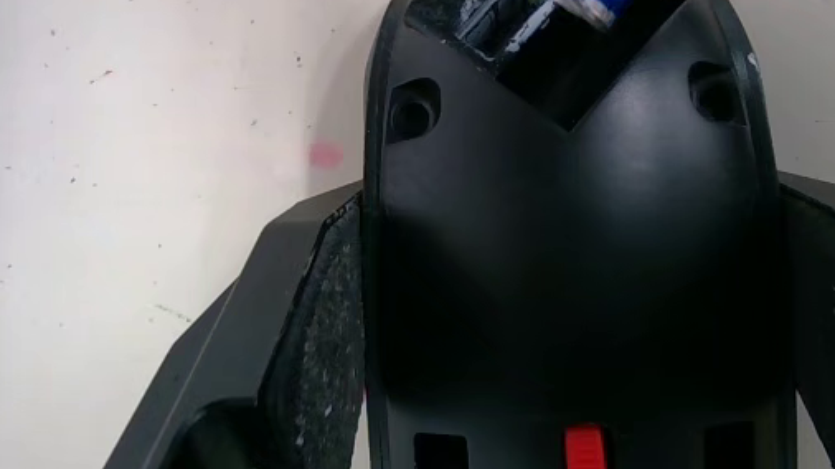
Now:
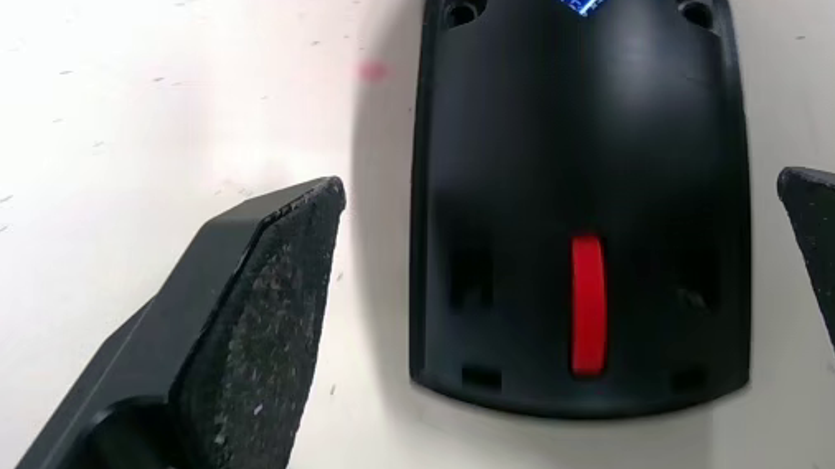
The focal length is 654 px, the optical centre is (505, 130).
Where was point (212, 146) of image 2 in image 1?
[140, 265]
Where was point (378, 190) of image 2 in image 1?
hidden
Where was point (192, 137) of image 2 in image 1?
[117, 256]
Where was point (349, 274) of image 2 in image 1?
hidden
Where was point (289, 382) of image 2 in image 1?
on the gripper
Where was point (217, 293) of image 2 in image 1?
on the gripper
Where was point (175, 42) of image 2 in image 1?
[89, 133]
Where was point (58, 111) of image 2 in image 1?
out of view
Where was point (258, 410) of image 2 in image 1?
on the gripper
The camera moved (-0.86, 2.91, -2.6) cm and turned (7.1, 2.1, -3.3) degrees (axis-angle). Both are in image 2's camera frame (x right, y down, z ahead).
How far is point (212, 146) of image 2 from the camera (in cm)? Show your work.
Same point in image 1: (140, 265)
Lens distortion: small
Corrected for the turn = (140, 265) rotated by (-7.1, -2.1, 3.3) degrees = (85, 333)
Parallax in y = 333 - 146 = 187 px
Pixels from centre = 333 - 130 = 203 px
Depth = (focal length * move down - pixels from centre * move ahead) / parallax = (654 * 2.91 - 203 * (-2.6)) / 187 = (1903.14 - (-527.8)) / 187 = 2430.94 / 187 = 13.0 cm
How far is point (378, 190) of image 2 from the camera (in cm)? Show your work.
Same point in image 1: hidden, so can't triangulate
Depth by eye ≈ 12.6 cm
